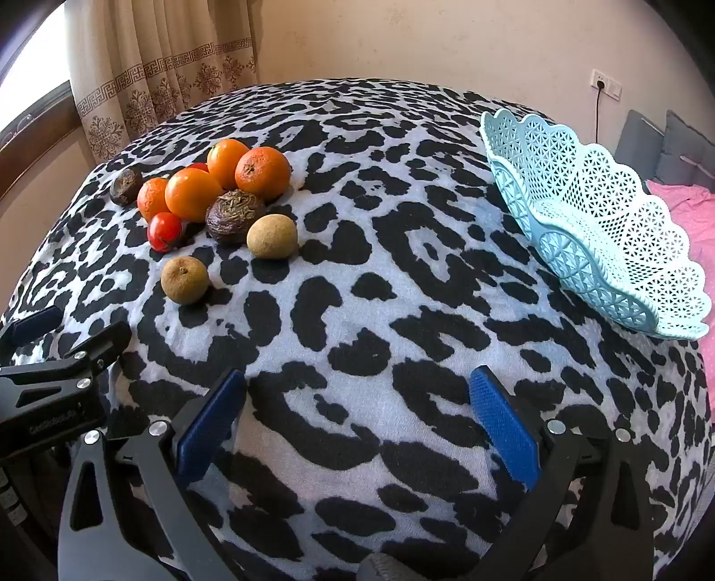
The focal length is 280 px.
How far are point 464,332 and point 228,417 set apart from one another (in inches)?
4.18

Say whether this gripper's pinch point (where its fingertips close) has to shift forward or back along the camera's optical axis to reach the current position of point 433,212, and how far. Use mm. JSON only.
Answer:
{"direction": "forward", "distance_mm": 37}

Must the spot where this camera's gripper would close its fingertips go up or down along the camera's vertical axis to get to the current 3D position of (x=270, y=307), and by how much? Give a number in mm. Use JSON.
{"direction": "up", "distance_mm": 30}

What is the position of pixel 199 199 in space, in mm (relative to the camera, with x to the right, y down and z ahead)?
(-102, -62, 153)

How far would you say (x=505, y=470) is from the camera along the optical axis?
82 millimetres

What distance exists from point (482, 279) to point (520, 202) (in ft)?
0.15

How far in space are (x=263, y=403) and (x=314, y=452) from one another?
1.16 inches

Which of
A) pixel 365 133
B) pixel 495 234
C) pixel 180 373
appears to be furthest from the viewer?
pixel 365 133

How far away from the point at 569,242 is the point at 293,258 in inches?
5.33

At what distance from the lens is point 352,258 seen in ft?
0.48

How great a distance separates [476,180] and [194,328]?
0.22m

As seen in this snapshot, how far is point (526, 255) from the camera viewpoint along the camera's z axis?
0.15 meters

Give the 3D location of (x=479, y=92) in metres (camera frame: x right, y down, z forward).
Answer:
(0.497, -0.801, 0.794)

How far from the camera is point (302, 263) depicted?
0.14 m

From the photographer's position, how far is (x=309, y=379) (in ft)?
0.36

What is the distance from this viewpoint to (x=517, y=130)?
0.556 ft

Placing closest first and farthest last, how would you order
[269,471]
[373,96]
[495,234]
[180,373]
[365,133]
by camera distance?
[269,471]
[180,373]
[495,234]
[365,133]
[373,96]

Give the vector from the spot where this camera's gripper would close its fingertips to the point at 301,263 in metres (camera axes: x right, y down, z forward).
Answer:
(-0.029, -0.052, 0.016)

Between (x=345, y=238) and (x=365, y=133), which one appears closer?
(x=345, y=238)

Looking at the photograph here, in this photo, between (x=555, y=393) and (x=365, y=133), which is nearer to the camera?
(x=555, y=393)

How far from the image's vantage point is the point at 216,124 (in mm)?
284

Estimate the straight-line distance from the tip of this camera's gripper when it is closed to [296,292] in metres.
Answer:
0.05

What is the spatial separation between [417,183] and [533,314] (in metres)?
0.12

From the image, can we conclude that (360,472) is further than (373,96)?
No

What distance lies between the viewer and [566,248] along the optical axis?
8.8cm

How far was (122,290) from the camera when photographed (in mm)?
137

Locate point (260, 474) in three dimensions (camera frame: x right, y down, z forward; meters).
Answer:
(-0.036, 0.069, 0.084)
